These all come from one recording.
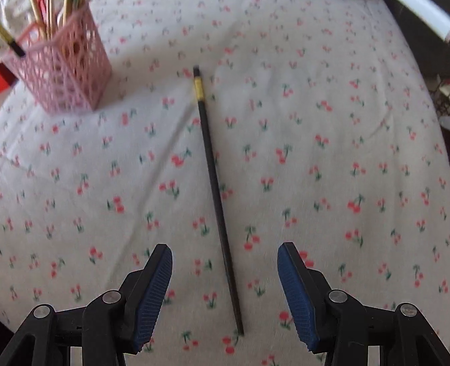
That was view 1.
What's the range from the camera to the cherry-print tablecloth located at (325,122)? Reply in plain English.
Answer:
The distance from the camera to the cherry-print tablecloth located at (325,122) is 8.6 inches.
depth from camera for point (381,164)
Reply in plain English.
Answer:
In camera coordinates, point (381,164) has a depth of 7.8 inches.
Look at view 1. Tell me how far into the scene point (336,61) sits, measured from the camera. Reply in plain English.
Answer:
The range from the camera to point (336,61) is 10.2 inches.
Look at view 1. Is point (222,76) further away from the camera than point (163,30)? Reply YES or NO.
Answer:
NO
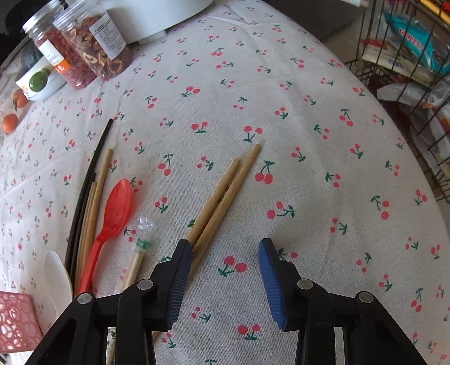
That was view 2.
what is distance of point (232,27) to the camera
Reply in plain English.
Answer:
Along the camera's viewing axis, point (232,27) is 8.2 inches out.
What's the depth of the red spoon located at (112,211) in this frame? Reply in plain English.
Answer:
Seen from the camera, the red spoon located at (112,211) lies at a depth of 5.7 inches.
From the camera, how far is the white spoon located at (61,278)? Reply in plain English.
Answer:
Judging by eye, the white spoon located at (61,278) is 5.1 inches from the camera.
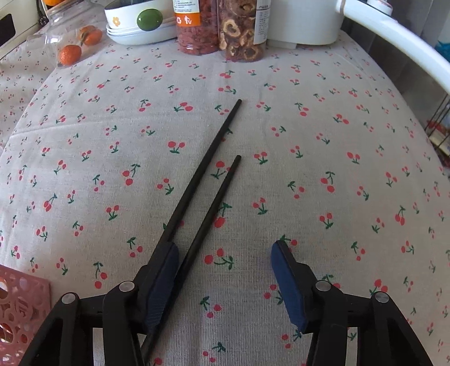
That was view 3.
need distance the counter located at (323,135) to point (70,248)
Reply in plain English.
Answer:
The distance of the counter located at (323,135) from point (70,248) is about 8.9 inches.
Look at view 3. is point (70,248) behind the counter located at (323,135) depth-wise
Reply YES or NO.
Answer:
NO
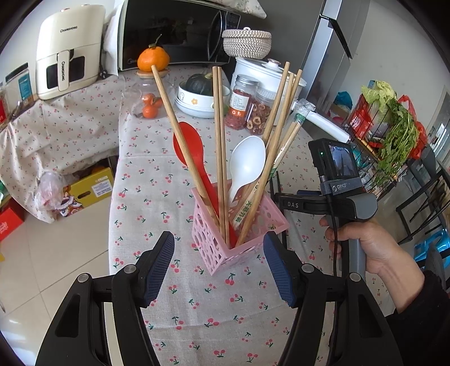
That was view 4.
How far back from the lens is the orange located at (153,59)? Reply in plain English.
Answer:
Relative to the camera, the orange located at (153,59) sits at a depth of 11.9 inches.
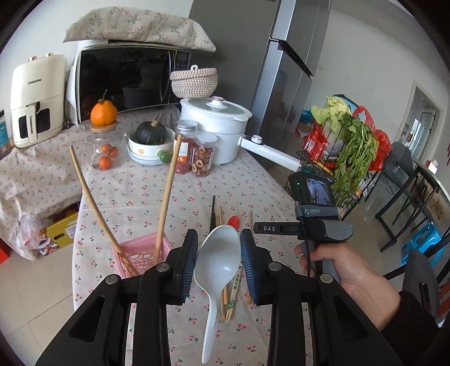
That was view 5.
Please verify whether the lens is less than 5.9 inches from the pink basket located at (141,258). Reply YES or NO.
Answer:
NO
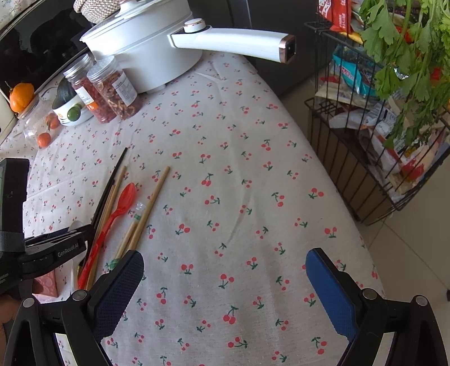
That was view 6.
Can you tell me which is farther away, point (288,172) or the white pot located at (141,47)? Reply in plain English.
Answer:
Measured from the camera, the farther of point (288,172) and the white pot located at (141,47) is the white pot located at (141,47).
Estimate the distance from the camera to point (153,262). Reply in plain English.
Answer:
The camera depth at point (153,262) is 8.3 inches.
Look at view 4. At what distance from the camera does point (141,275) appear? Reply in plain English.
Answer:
Point (141,275) is at a depth of 2.8 inches.
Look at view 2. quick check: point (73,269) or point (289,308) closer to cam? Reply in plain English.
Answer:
Looking at point (73,269) and point (289,308), what sits nearer the lens is point (289,308).
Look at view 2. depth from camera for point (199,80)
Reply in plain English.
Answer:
Point (199,80) appears at a camera distance of 7.1 inches.
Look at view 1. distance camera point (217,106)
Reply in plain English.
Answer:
Point (217,106) has a depth from the camera of 8.8 inches.
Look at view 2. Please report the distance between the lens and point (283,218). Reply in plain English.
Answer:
Along the camera's viewing axis, point (283,218) is 5.0 inches out.
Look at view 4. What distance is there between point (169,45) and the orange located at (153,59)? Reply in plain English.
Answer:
The orange located at (153,59) lies at a distance from point (169,45) of about 7.1 inches.
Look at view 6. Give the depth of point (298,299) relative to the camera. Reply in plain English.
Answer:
Point (298,299) appears at a camera distance of 6.3 inches.
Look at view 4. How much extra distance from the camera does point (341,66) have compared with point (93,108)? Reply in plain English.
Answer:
Behind point (93,108), at a greater camera distance, sits point (341,66), by 12.3 inches.
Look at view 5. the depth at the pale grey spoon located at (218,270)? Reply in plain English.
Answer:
Along the camera's viewing axis, the pale grey spoon located at (218,270) is 4.7 inches out.
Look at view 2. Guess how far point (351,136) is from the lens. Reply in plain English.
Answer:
The distance between the lens and point (351,136) is 5.4 inches.
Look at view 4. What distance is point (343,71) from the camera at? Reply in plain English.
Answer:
In camera coordinates, point (343,71) has a depth of 31.5 inches.
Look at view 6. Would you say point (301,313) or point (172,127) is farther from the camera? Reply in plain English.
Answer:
Of point (301,313) and point (172,127), the camera is farther from point (172,127).
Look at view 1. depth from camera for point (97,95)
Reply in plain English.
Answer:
The camera sees point (97,95) at a depth of 8.8 inches.
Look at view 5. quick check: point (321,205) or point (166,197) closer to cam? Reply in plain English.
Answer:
Weighing point (321,205) against point (166,197) for camera distance, the nearer is point (166,197).
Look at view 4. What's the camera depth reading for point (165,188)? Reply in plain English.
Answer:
The distance from the camera to point (165,188) is 11.3 inches.
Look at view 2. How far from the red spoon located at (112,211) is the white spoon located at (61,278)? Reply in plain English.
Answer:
The 3D distance between the white spoon located at (61,278) and the red spoon located at (112,211) comes to 3.6 inches.
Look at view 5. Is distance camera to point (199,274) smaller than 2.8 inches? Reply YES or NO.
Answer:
NO
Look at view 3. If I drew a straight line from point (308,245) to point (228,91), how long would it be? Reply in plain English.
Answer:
Between point (308,245) and point (228,91), the distance is 6.1 inches.
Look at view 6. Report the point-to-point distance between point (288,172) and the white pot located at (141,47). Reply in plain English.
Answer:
Measured point to point, point (288,172) and the white pot located at (141,47) are 12.4 inches apart.
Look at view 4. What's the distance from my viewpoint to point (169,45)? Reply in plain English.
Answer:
Point (169,45) has a depth from the camera of 15.5 inches.
